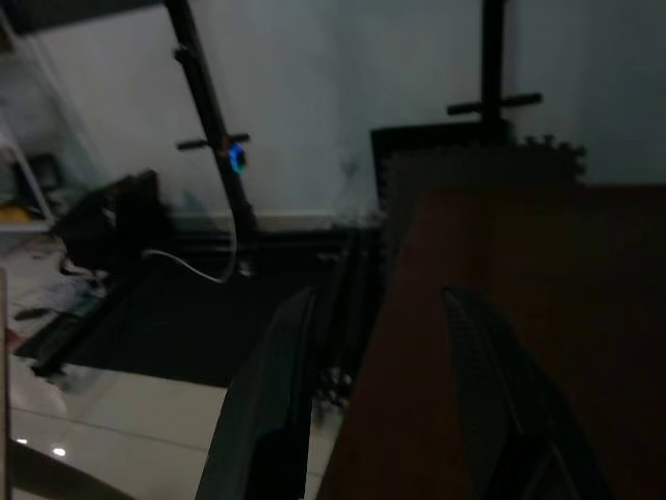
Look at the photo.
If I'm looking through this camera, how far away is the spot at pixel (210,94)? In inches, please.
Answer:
48.2
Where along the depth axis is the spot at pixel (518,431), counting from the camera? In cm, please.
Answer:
6.5
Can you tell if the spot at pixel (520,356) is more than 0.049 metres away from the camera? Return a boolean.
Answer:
true
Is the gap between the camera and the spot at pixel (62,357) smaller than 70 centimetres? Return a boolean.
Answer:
false
